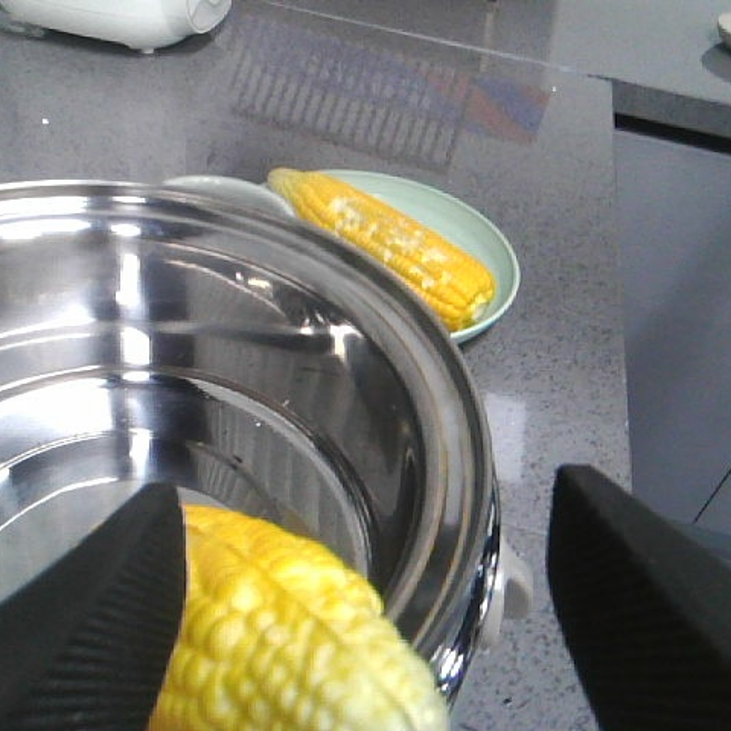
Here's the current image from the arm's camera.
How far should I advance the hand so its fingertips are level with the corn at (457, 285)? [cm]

32.1 centimeters along the approach axis.

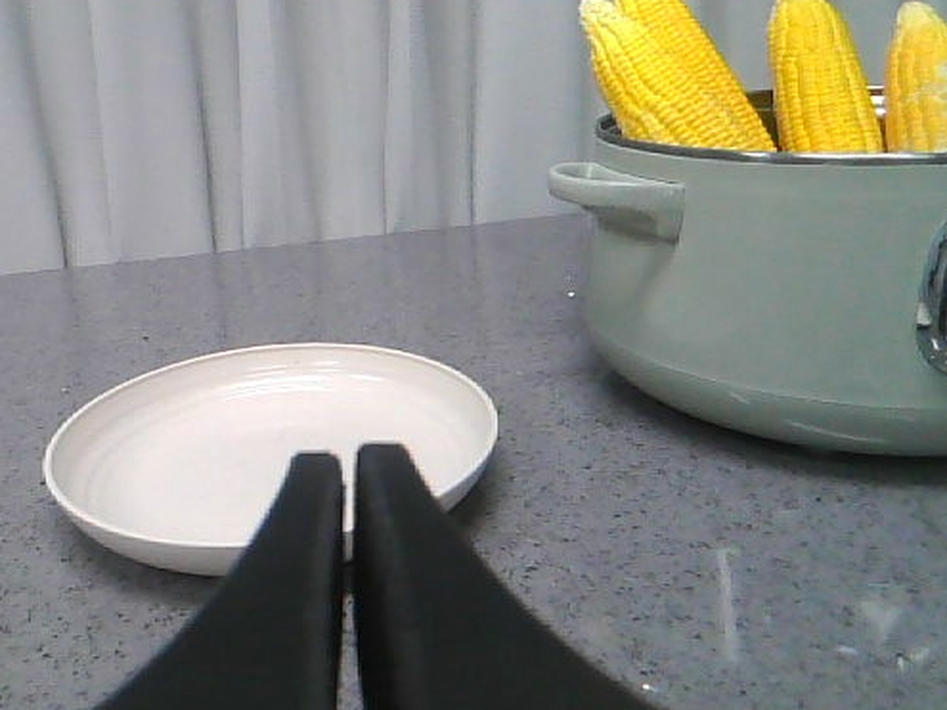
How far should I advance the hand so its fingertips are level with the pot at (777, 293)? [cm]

24.8 centimeters along the approach axis.

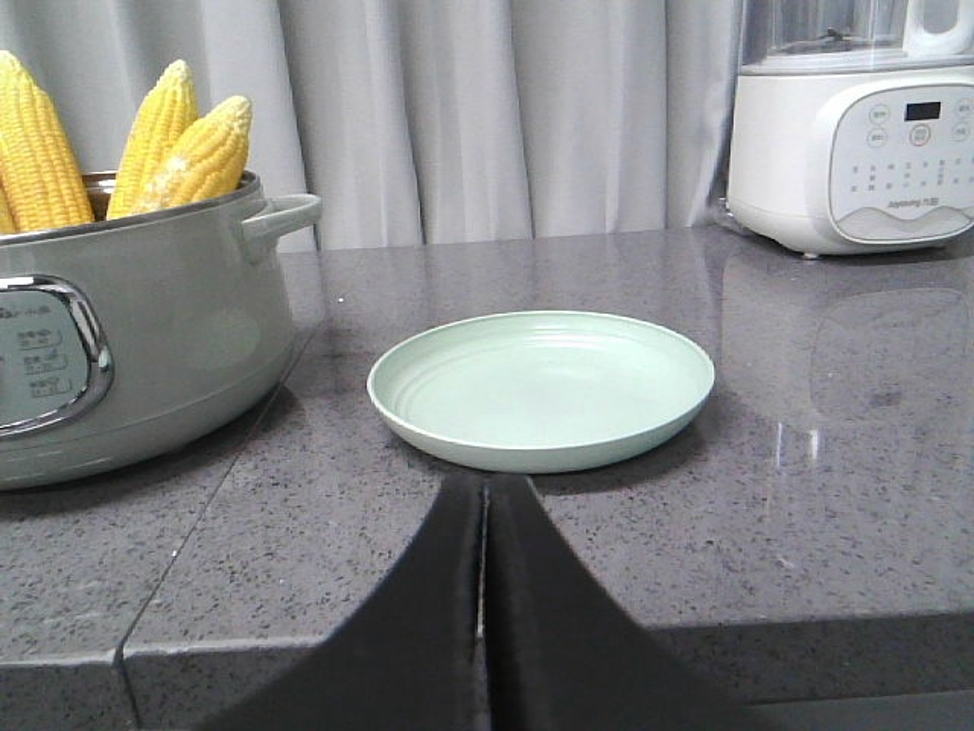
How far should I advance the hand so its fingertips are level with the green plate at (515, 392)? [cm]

30.9 centimeters along the approach axis.

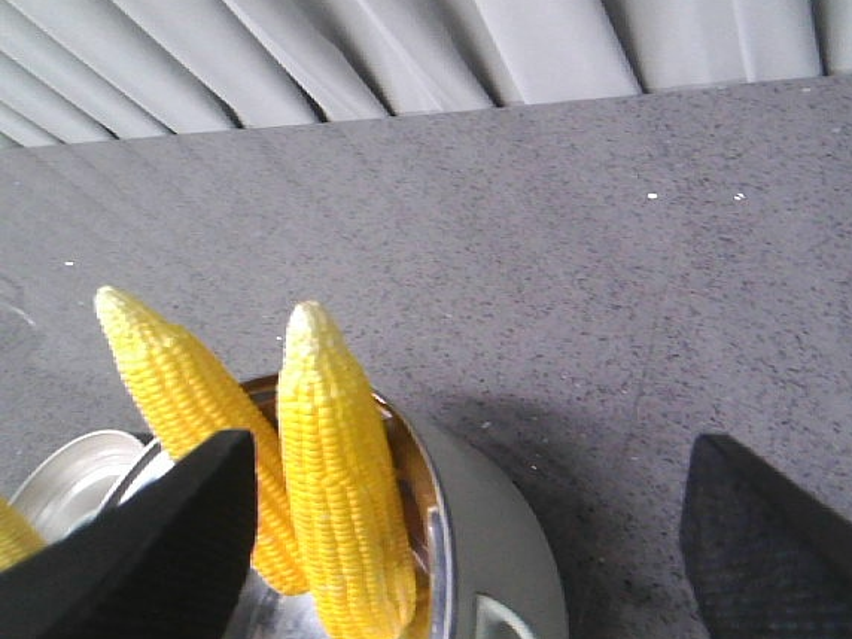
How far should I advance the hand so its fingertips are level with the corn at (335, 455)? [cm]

15.1 centimeters along the approach axis.

